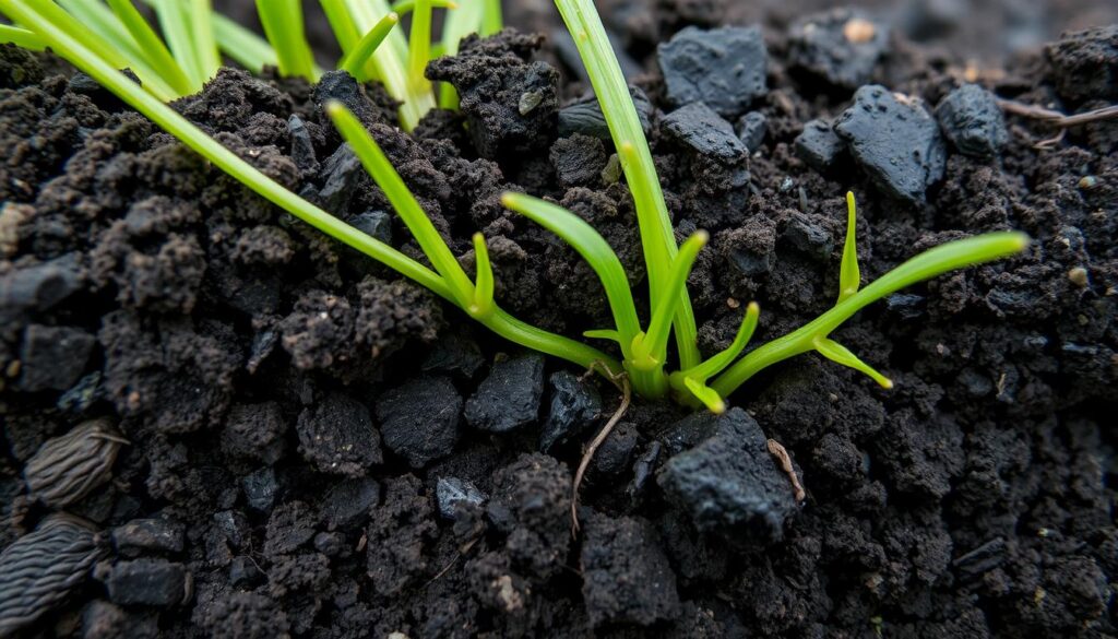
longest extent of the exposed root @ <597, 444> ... 0.032 m
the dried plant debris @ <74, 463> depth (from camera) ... 0.145 m
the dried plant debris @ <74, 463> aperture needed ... 0.011 m
